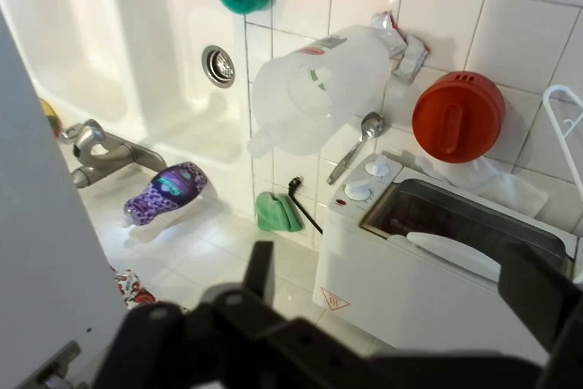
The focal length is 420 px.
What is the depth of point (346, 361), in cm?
8.5
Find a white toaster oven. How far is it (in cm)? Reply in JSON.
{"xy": [390, 290], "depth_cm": 64.2}
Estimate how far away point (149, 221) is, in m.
0.957
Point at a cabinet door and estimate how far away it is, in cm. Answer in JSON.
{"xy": [14, 203], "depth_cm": 32.5}
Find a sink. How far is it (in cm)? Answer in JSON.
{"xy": [187, 116], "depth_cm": 121.0}
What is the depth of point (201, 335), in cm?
11.0
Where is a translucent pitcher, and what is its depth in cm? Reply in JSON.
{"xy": [343, 82], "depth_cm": 54.7}
